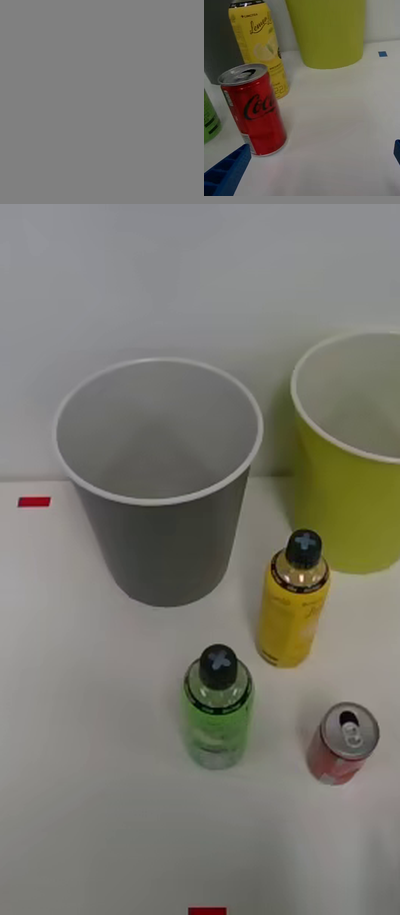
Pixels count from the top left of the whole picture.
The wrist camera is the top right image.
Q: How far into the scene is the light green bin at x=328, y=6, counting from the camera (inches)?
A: 15.0 inches
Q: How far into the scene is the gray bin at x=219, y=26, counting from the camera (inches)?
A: 15.0 inches
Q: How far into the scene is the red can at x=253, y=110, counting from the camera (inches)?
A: 8.1 inches
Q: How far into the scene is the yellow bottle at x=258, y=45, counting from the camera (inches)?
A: 12.1 inches
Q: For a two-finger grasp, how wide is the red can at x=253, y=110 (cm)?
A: 4.9 centimeters
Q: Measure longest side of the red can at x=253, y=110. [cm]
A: 11.1 centimeters
